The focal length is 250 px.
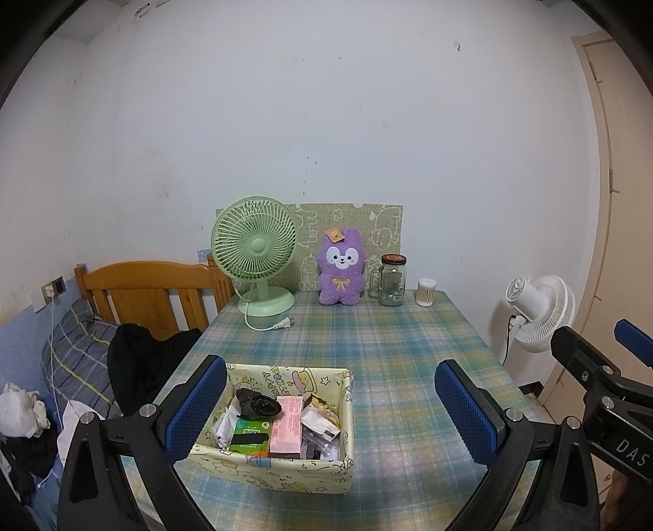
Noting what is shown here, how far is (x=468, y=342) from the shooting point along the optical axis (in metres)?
0.54

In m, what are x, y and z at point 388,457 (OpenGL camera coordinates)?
(0.084, -0.245, -0.290)

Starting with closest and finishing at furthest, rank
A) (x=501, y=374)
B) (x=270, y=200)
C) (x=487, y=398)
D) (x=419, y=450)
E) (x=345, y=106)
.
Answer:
(x=487, y=398)
(x=419, y=450)
(x=501, y=374)
(x=270, y=200)
(x=345, y=106)

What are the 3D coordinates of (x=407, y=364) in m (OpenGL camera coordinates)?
(0.162, -0.162, -0.481)

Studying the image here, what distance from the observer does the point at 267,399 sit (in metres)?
0.28

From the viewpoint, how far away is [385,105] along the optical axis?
60.7 centimetres

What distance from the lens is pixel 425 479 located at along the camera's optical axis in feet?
0.81

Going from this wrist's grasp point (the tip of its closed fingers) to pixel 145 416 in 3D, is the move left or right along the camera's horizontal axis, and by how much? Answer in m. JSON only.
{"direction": "left", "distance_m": 0.062}

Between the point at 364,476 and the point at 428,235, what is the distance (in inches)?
27.83

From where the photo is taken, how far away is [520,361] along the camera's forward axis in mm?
988

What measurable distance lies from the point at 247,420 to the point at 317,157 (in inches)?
27.06

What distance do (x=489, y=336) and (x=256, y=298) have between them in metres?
0.94

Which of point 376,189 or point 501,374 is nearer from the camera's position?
point 501,374

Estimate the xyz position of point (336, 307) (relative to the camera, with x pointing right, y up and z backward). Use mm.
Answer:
(21, -64, -723)

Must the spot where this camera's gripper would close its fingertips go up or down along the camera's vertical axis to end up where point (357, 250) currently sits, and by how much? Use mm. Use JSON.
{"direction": "up", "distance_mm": 138}

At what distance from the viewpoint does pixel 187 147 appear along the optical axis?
0.65 metres

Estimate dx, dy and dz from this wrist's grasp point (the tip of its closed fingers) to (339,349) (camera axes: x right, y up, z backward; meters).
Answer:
(0.023, -0.105, -0.412)

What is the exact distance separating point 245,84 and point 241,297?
702mm

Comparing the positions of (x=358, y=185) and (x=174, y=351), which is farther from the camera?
(x=174, y=351)

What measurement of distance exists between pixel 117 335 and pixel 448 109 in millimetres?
1356

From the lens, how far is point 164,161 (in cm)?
66.3

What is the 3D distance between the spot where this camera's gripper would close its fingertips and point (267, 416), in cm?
20.3

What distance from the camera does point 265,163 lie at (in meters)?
0.68

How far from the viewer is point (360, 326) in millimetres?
627

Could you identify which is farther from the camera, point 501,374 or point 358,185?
point 358,185

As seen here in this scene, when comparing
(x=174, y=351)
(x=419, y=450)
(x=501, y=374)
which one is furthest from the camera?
(x=174, y=351)

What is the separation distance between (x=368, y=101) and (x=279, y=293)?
0.66 meters
